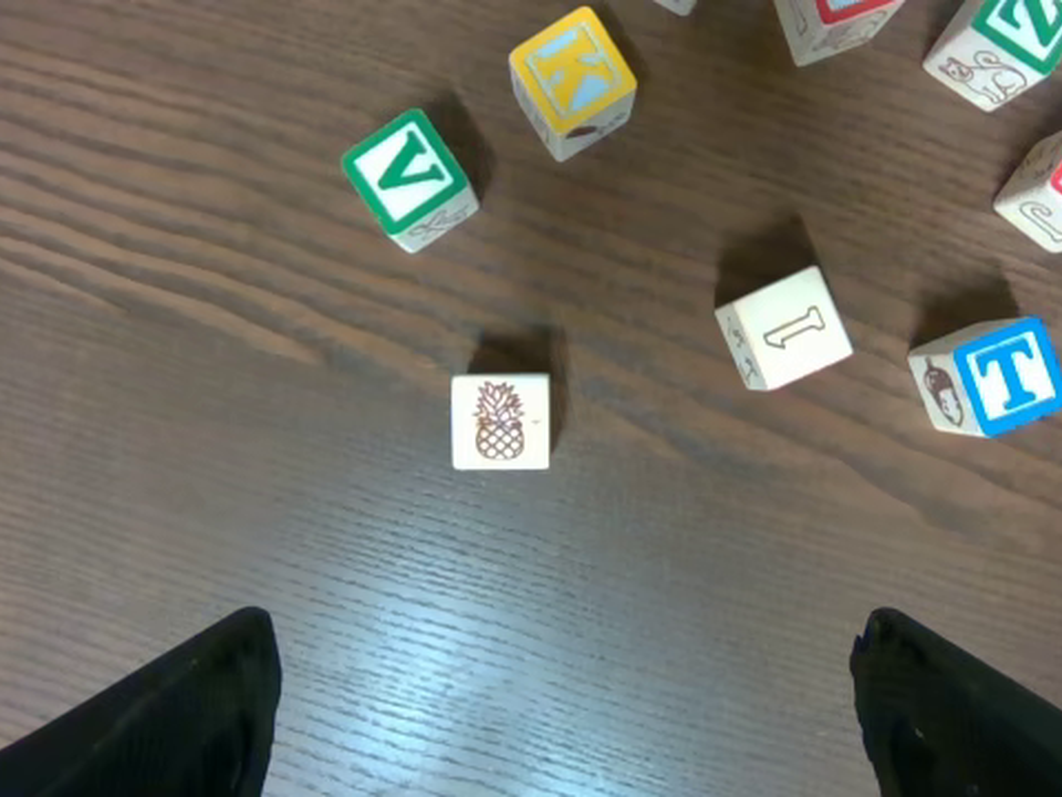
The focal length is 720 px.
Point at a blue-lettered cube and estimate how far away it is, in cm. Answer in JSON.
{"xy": [990, 379], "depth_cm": 22.3}
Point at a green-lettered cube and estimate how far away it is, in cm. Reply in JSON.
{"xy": [410, 180], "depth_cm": 22.0}
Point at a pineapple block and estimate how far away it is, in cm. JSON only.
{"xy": [498, 399], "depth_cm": 22.3}
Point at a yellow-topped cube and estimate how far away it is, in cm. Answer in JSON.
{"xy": [571, 78], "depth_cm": 22.0}
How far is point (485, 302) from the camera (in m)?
0.252
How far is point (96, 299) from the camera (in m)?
0.253
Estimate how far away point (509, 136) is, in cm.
25.0
